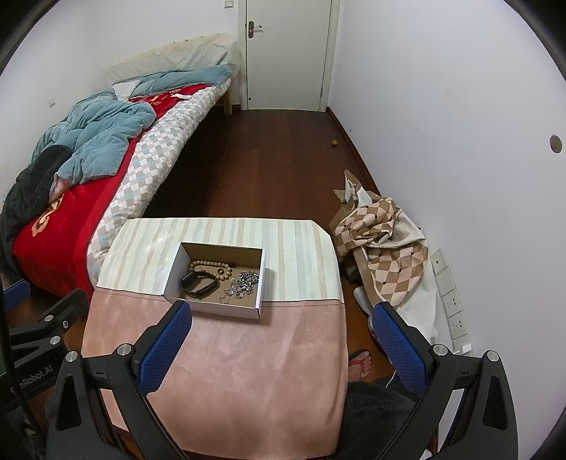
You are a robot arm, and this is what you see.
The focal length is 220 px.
Prompt: What distance separates pixel (108, 165) from the camera? No need to be exact.
Response: 0.57 meters

Prompt: What distance separates pixel (317, 219) from the camera? No need to be exact.
Response: 1.17 meters

Prompt: What distance separates pixel (297, 223) from the camera? No need to be exact.
Response: 0.54 meters

Prompt: What distance separates pixel (294, 130) from the camera? No need to be exact.
Response: 1.78 meters

Prompt: What distance separates pixel (202, 239) from the camera? No need to be exact.
Response: 0.50 meters

Prompt: What distance separates pixel (175, 180) from the camera? No need to be exact.
Response: 1.32 meters

Prompt: Estimate depth: pixel (436, 201). No need to be exact.
Response: 0.70 meters

